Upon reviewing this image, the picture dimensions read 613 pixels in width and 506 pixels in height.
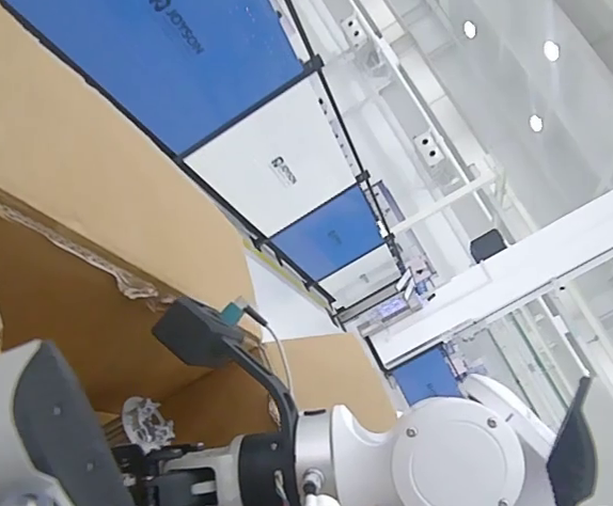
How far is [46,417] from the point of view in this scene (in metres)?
0.088

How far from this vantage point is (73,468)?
0.086 m

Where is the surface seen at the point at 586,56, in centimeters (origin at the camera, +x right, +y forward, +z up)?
(295.4, 568.4, 207.9)

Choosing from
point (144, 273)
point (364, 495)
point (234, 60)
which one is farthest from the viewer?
point (234, 60)

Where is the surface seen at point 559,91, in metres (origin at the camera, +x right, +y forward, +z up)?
(2.896, 6.161, 1.852)

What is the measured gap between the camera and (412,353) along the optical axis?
20.842ft

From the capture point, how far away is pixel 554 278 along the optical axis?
5.146 m

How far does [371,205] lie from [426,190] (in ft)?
8.325

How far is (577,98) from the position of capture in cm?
596.4

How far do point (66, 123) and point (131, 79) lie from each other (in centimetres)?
283.9

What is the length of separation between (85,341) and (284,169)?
12.265ft

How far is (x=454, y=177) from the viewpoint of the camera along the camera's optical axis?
720.4 cm

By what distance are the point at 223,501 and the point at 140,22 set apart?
277.3 centimetres

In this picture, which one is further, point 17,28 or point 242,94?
point 242,94

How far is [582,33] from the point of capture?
18.549 ft

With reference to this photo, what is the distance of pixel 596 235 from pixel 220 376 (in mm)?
5355

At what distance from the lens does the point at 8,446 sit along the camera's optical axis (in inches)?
3.04

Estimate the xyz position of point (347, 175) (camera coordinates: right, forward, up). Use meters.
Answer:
(0.347, 4.442, 0.632)

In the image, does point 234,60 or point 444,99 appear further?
point 444,99

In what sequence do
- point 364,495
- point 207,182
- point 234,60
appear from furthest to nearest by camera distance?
point 207,182, point 234,60, point 364,495

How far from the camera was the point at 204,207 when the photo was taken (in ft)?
1.565

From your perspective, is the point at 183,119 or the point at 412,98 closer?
the point at 183,119

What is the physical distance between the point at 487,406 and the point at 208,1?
2804 mm
